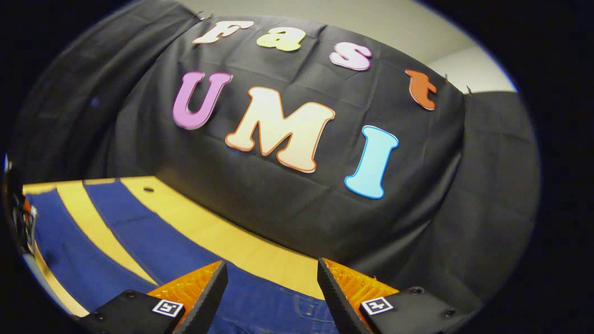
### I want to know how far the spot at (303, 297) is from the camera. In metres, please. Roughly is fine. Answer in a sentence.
The estimated depth of the spot at (303, 297) from the camera is 0.36 m.

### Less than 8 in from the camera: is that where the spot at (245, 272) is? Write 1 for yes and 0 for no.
0

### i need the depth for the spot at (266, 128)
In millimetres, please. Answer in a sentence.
The camera sees the spot at (266, 128) at a depth of 647 mm.

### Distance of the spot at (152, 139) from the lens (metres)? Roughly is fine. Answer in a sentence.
The spot at (152, 139) is at a depth of 0.64 m.

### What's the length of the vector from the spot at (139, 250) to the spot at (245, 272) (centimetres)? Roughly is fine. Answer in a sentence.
The estimated distance from the spot at (245, 272) to the spot at (139, 250) is 29 cm.

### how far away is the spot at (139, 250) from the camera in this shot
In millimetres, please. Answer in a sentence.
The distance from the camera to the spot at (139, 250) is 249 mm.

